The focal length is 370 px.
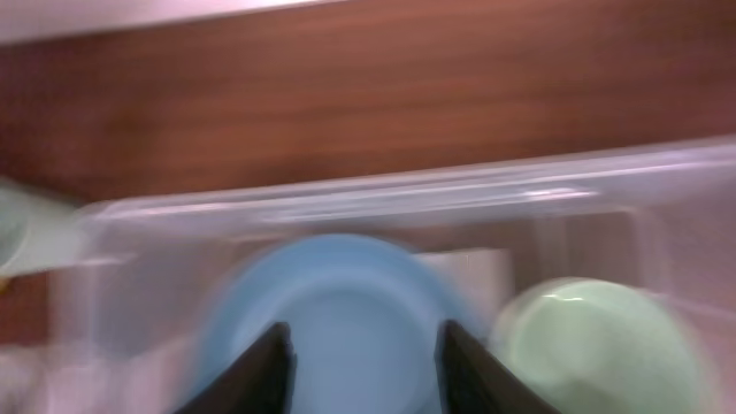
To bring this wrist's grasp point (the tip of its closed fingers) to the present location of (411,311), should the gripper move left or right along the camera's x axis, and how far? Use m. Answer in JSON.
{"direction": "right", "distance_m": 0.029}

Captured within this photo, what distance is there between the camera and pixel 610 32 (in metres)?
0.300

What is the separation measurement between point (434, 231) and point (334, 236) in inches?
3.63

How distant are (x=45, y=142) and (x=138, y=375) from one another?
24.3cm

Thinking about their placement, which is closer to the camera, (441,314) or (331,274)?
(441,314)

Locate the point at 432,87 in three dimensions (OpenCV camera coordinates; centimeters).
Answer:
(5.3, -10.1, 31.3)

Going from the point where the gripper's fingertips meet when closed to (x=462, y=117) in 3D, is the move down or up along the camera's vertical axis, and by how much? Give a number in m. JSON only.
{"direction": "up", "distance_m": 0.108}

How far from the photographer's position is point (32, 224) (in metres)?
0.322

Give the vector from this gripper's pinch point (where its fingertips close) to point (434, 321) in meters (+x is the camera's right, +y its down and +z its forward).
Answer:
(0.043, 0.040, 0.145)

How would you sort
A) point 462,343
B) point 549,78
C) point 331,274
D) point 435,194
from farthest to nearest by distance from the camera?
point 549,78, point 331,274, point 435,194, point 462,343

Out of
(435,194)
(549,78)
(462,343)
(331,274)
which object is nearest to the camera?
(462,343)

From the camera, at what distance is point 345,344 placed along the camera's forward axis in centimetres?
27.7

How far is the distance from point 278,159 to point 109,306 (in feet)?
0.538

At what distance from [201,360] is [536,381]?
0.788ft

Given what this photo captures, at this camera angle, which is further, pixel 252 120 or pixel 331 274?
pixel 252 120

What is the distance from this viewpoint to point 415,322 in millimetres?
251

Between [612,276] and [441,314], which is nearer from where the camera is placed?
[441,314]

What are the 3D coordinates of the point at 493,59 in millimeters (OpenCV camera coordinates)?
(104, -124, 309)

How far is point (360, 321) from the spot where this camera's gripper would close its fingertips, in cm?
18.8

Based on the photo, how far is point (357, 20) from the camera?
0.327 metres

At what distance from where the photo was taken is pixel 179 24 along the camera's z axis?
0.347 metres

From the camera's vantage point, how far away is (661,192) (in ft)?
0.925

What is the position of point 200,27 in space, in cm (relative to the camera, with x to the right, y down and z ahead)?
(-15.6, -16.8, 34.4)

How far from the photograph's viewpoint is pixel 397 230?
30.3 cm

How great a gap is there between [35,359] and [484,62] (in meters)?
0.472

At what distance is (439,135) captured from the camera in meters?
0.308

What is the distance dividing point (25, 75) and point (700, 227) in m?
0.614
